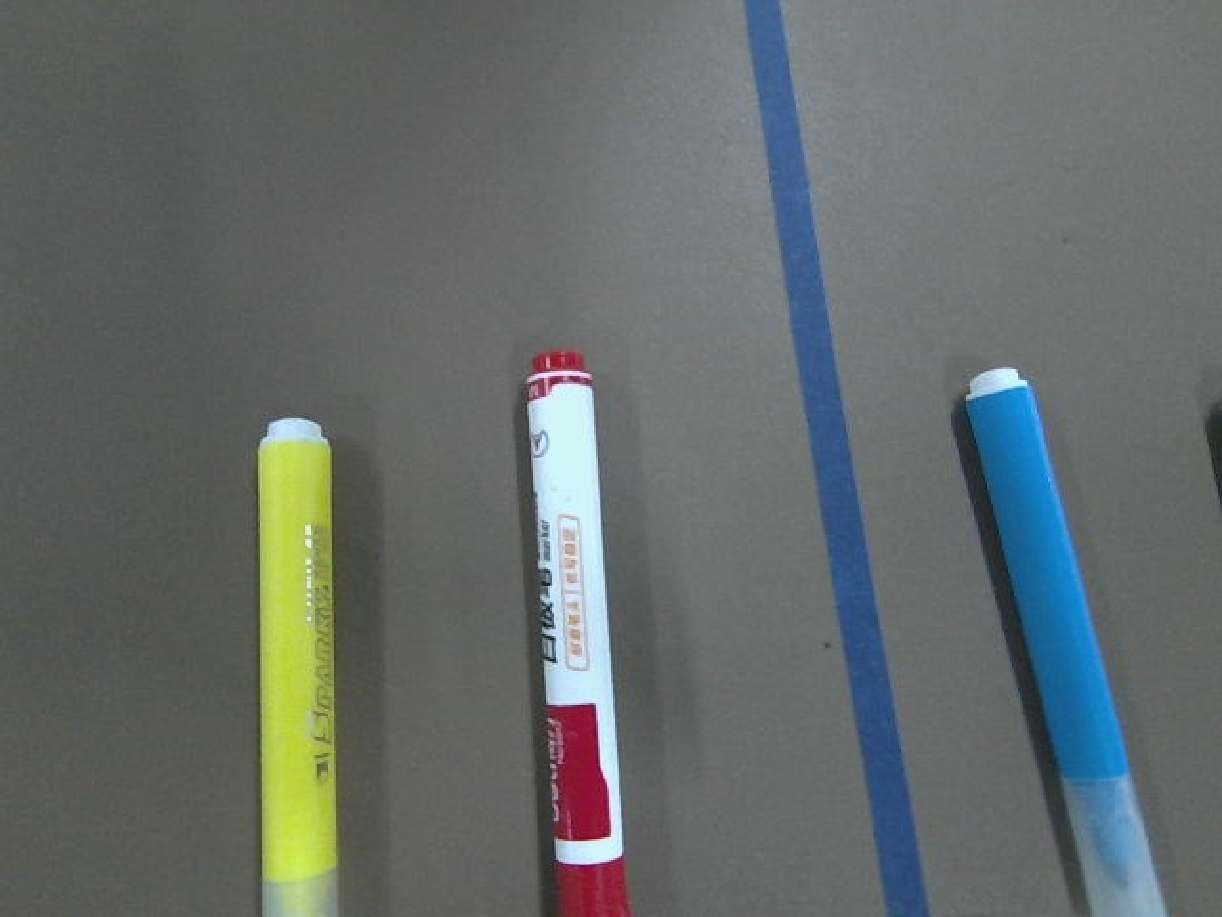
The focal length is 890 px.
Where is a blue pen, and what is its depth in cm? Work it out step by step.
Pixel: (1079, 711)
Edge pixels: (1030, 654), (1094, 638)
Span in pixels = sqrt((1094 - 1030)**2 + (654 - 638)**2) = 66 px
Actual span ~ 1.4 cm
Distance from the camera = focal length * actual span / span in pixels = 890 * 1.4 / 66 = 18.9 cm
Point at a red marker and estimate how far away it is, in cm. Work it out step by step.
Pixel: (583, 765)
Edge pixels: (543, 637), (608, 632)
Span in pixels = sqrt((608 - 543)**2 + (637 - 632)**2) = 65 px
Actual span ~ 1.4 cm
Distance from the camera = focal length * actual span / span in pixels = 890 * 1.4 / 65 = 19.2 cm
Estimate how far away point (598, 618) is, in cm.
19.8
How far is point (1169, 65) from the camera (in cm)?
24.5
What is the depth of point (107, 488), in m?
0.205
